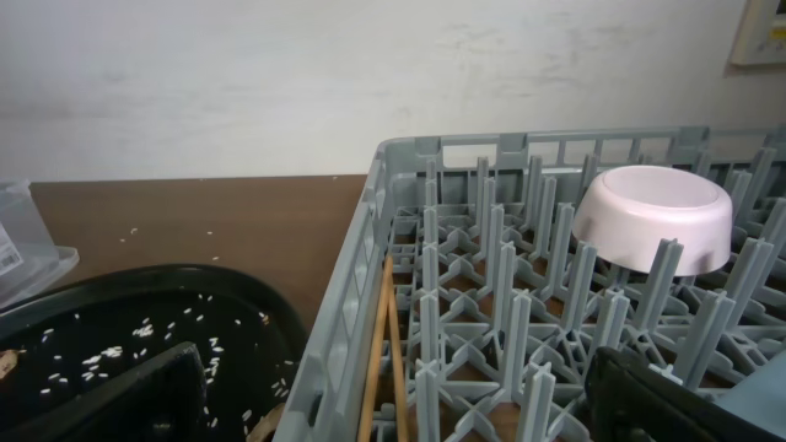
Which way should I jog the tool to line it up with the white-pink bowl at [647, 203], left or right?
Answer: right
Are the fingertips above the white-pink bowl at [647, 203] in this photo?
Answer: no
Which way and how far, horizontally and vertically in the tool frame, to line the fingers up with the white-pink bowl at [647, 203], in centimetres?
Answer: right by 19.6 centimetres / down by 4.3 centimetres
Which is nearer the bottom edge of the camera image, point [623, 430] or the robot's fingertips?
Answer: point [623, 430]
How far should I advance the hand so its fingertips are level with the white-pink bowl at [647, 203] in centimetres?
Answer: 20.9 centimetres
